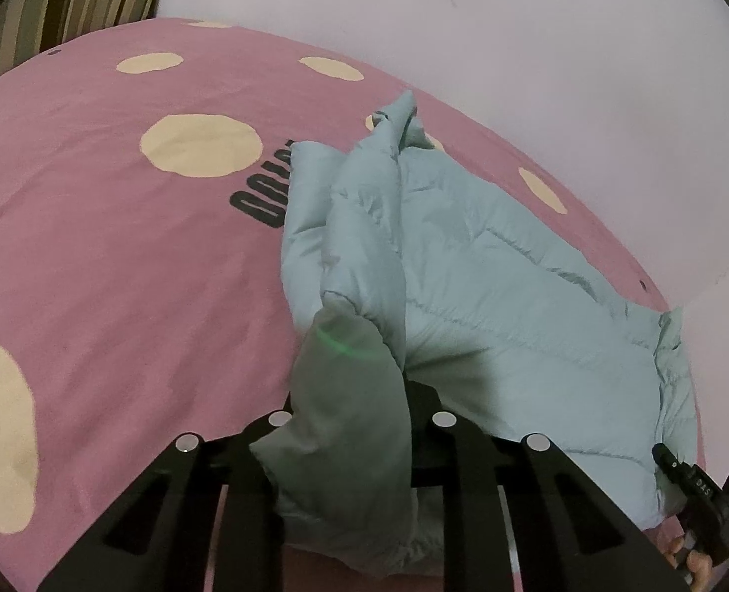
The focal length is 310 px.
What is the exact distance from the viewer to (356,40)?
0.487m

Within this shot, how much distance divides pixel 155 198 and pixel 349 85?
358 millimetres

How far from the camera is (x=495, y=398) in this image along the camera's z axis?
5.89 inches

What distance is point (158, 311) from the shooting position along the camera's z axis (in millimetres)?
124

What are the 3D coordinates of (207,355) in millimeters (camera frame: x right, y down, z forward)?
(-71, 27, 126)

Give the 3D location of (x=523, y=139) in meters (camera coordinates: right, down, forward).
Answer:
(0.339, -0.330, 0.534)

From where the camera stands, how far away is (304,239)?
0.157 meters

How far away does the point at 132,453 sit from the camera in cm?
8.5

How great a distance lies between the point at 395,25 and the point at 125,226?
62.4 centimetres

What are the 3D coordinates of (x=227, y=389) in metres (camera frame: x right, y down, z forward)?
(-0.060, 0.041, 0.122)

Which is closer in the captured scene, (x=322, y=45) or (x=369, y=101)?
(x=369, y=101)

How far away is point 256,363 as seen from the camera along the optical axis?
0.135 metres

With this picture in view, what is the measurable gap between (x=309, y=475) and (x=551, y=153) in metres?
0.717

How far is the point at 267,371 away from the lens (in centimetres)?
13.6

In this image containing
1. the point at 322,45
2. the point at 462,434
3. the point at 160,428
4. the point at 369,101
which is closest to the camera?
the point at 462,434

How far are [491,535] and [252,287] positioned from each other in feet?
0.488

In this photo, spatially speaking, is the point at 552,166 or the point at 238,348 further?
the point at 552,166

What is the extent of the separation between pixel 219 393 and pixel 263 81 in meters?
0.368

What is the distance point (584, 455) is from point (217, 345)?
0.818 ft

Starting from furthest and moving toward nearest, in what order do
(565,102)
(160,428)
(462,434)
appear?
(565,102), (160,428), (462,434)

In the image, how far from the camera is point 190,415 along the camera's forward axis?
0.354ft

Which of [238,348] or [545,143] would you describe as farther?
[545,143]

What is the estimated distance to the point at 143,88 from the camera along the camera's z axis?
0.221 m
